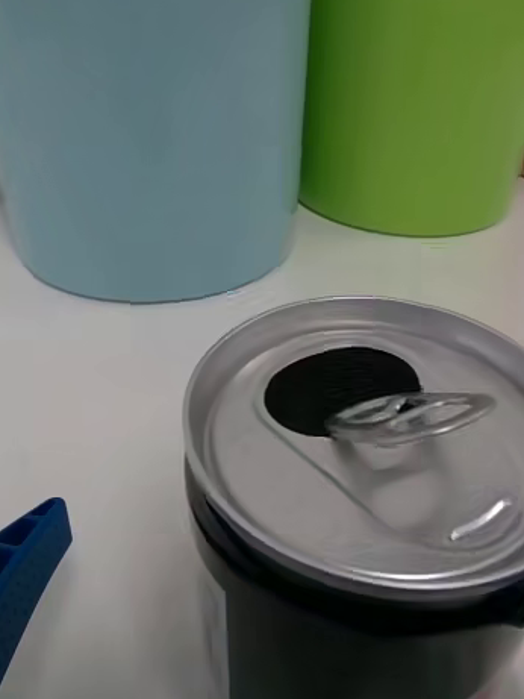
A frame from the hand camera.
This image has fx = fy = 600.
> How far is the can located at (393, 507) from where the picture was taken?
A: 213mm
B: 68mm
C: 38mm
D: 120mm
B
> Estimate the distance between the camera and the point at (103, 563).
A: 95mm
B: 324mm
C: 175mm
C
> Is the point at (397, 672) further back in the scene than the point at (0, 441)?
A: No
B: Yes
A
> Which is nearer to the camera, would you say: the point at (32, 181) or the point at (121, 473)?
A: the point at (121, 473)
B: the point at (32, 181)
A
> Which is closer to the camera if you compare the point at (320, 626) and the point at (158, 84)?
A: the point at (158, 84)
B: the point at (320, 626)
B
